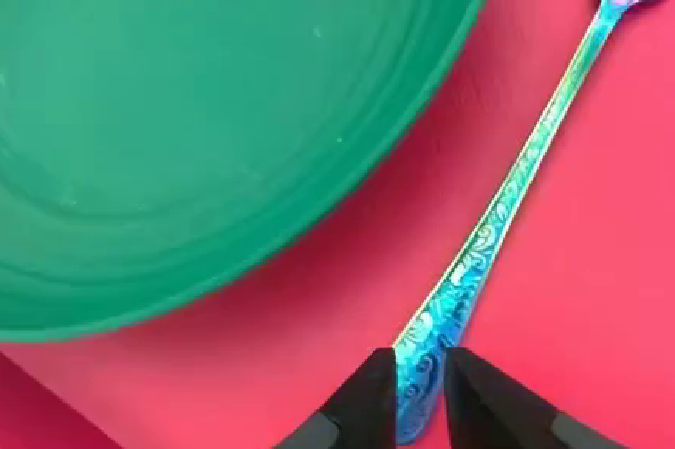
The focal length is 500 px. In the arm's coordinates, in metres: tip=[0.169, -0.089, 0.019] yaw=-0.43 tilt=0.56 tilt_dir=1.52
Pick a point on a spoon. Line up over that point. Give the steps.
Spoon: at (437, 324)
Spot straight below the gripper: (428, 363)
Offset right in the image ~ 0.002 m
Offset up in the image ~ 0.011 m
Image right, in the arm's axes = (cos(yaw), sin(yaw)) = (cos(-0.43), sin(-0.43)) = (0.909, -0.417)
Image up, in the arm's axes = (-sin(yaw), cos(yaw)) = (0.417, 0.909)
Move = offset right * image right + offset up * image up = 0.002 * (0.909, -0.417) + 0.011 * (0.417, 0.909) = (0.006, 0.009) m
Goal = tip + move = (0.169, -0.089) + (0.006, 0.009) = (0.175, -0.080) m
Length of the move = sqrt(0.006**2 + 0.009**2) = 0.011 m
Lined up before moving (within 0.02 m)? 0.011 < 0.02, so yes
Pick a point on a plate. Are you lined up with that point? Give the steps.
Plate: at (121, 140)
Spot straight below the gripper: (428, 363)
Offset right in the image ~ -0.097 m
Offset up in the image ~ 0.071 m
Image right, in the arm's axes = (cos(yaw), sin(yaw)) = (cos(-0.43), sin(-0.43)) = (0.909, -0.417)
Image up, in the arm's axes = (-sin(yaw), cos(yaw)) = (0.417, 0.909)
Move = offset right * image right + offset up * image up = -0.097 * (0.909, -0.417) + 0.071 * (0.417, 0.909) = (-0.059, 0.105) m
Goal = tip + move = (0.169, -0.089) + (-0.059, 0.105) = (0.110, 0.016) m
Length of the move = sqrt((-0.059)**2 + 0.105**2) = 0.120 m
Lined up (within 0.02 m)? 0.120 >= 0.02, so no
